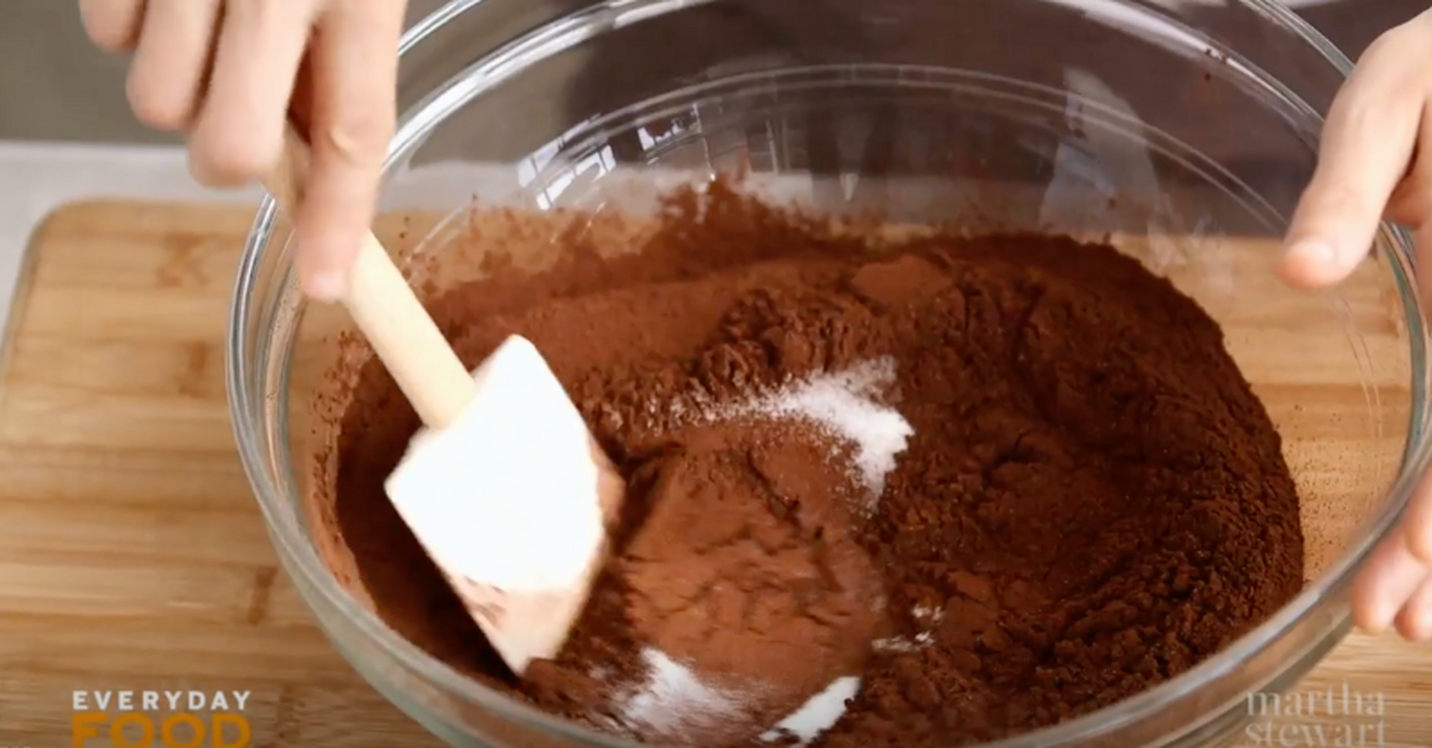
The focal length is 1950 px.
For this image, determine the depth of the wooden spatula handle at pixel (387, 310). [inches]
Roughly 21.0 inches
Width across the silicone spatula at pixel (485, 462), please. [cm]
Roughly 6.0 centimeters
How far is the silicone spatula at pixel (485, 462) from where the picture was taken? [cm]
Roughly 57.4 centimeters
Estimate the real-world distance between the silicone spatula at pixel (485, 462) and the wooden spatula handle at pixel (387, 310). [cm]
Roughly 6.3 centimeters
